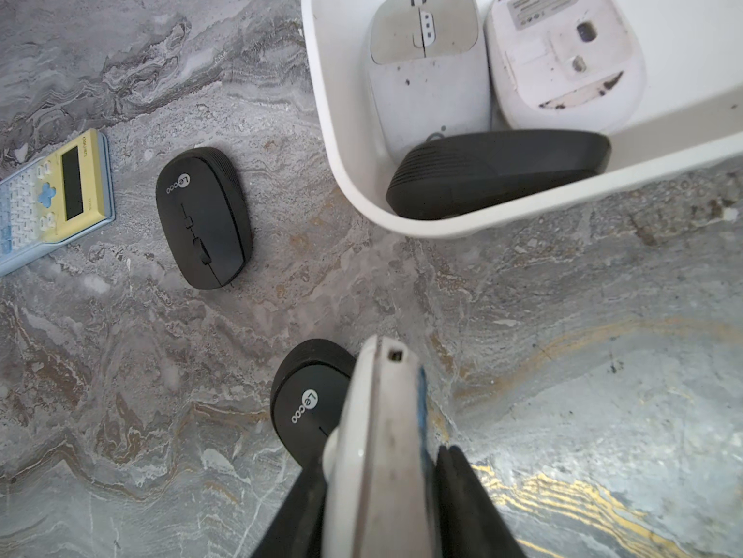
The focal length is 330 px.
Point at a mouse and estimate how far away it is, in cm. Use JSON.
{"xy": [198, 189], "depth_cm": 21.2}
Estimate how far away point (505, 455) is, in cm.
17.1
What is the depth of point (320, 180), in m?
0.219
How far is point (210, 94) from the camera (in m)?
0.255
